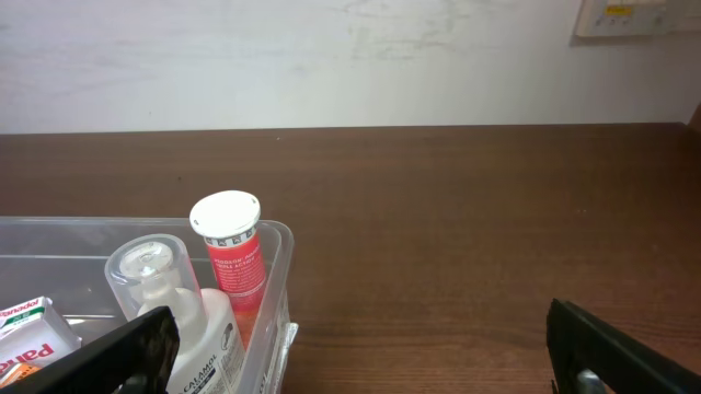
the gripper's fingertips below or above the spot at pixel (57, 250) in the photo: below
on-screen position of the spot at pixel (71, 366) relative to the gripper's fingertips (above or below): below
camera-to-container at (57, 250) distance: 253 mm
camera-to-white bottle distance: 173 mm
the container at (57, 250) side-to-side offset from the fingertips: left 210 mm
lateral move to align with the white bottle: left 97 mm
